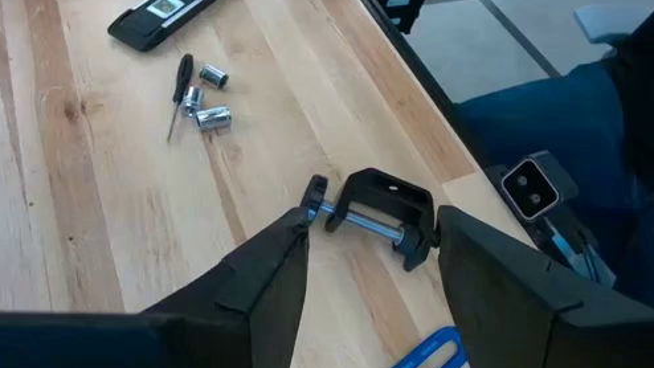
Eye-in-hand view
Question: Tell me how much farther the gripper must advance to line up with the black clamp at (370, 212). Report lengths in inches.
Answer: approximately 8.5 in

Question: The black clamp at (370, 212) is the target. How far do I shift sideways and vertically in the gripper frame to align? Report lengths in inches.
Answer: 0.6 in right; 4.4 in down

